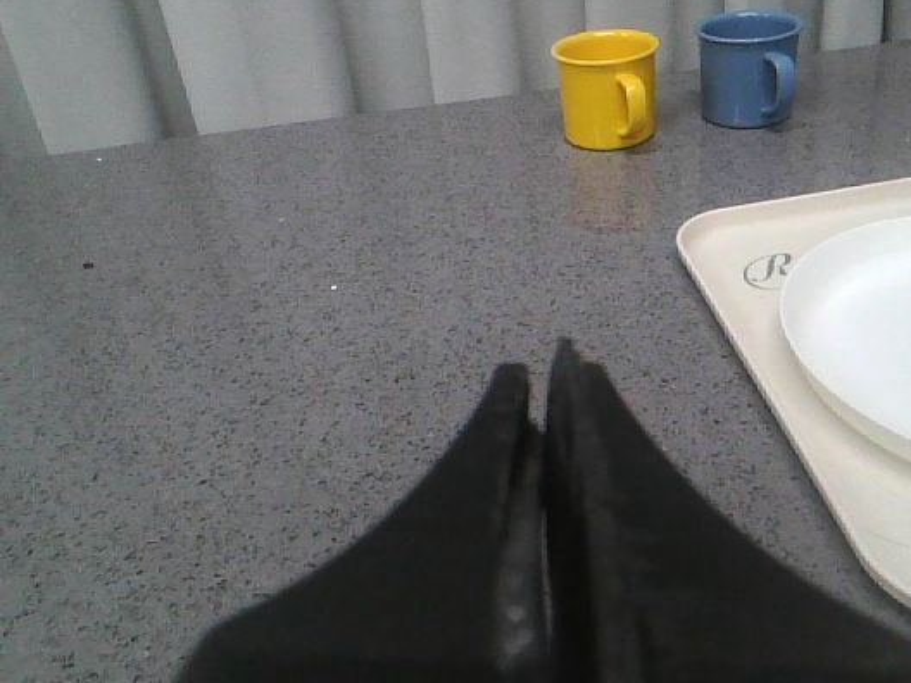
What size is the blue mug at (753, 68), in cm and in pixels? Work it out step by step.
Actual size ≈ 7.0 cm
Opposite edges: (701, 68), (794, 68)
Size in pixels = 794 - 701 = 93 px
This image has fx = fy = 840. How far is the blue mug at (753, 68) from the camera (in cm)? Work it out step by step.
Distance = focal length × actual size / size in pixels = 840 × 7.0 / 93 = 63.2 cm
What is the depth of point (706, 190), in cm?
53.6
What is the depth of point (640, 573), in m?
0.07
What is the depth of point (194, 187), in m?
0.61
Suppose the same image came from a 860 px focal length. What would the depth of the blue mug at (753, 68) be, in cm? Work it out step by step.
Distance = focal length × actual size / size in pixels = 860 × 7.0 / 93 = 64.7 cm
